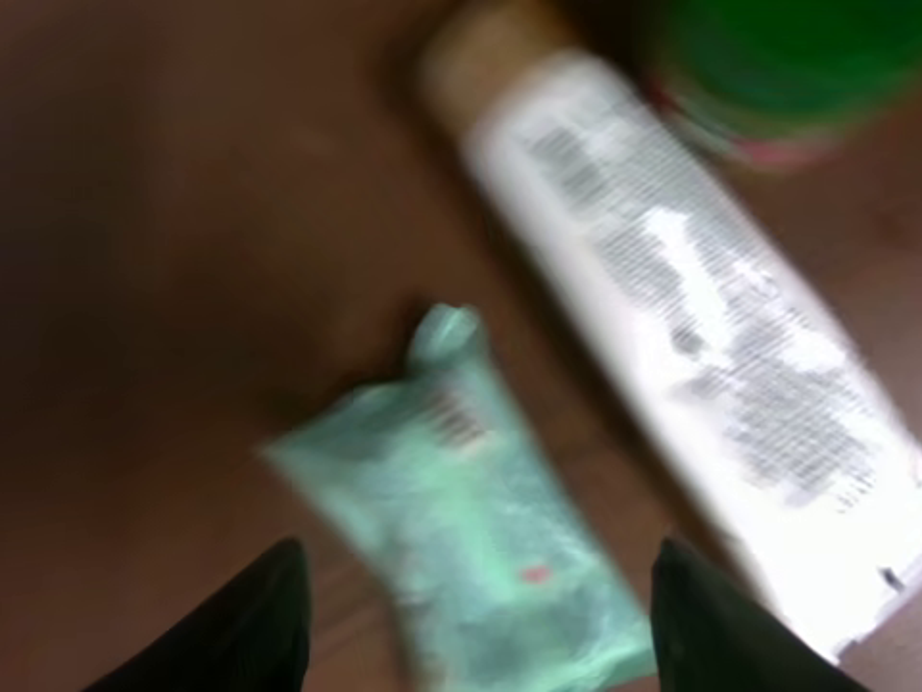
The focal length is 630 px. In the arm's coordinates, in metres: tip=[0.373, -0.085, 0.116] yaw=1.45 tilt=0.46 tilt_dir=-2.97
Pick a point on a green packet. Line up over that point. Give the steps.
Green packet: pixel (419, 468)
Where the gripper would land: (521, 453)
Offset right in the picture ≈ -0.035 m
Offset up in the picture ≈ -0.005 m
Picture right, in the arm's axes = (cos(yaw), sin(yaw)) = (cos(1.45), sin(1.45)) = (0.121, 0.993)
Picture up, in the arm's axes = (-sin(yaw), cos(yaw)) = (-0.993, 0.121)
Move = offset right * picture right + offset up * picture up = -0.035 * (0.121, 0.993) + (-0.005) * (-0.993, 0.121) = (0.001, -0.035) m
Goal = tip + move = (0.373, -0.085) + (0.001, -0.035) = (0.374, -0.120) m
Length of the move = sqrt(0.001^2 + (-0.035)^2) = 0.035 m
Lined up before moving (within 0.02 m)? 0.035 >= 0.02, so no
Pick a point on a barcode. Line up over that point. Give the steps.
Barcode: pixel (559, 152)
Where the gripper would land: (521, 453)
Offset right in the picture ≈ 0.012 m
Offset up in the picture ≈ 0.092 m
Picture right, in the arm's axes = (cos(yaw), sin(yaw)) = (cos(1.45), sin(1.45)) = (0.121, 0.993)
Picture up, in the arm's axes = (-sin(yaw), cos(yaw)) = (-0.993, 0.121)
Move = offset right * picture right + offset up * picture up = 0.012 * (0.121, 0.993) + 0.092 * (-0.993, 0.121) = (-0.090, 0.023) m
Goal = tip + move = (0.373, -0.085) + (-0.090, 0.023) = (0.283, -0.062) m
Length of the move = sqrt((-0.090)^2 + 0.023^2) = 0.093 m
Lined up before moving (within 0.02 m)? 0.093 >= 0.02, so no
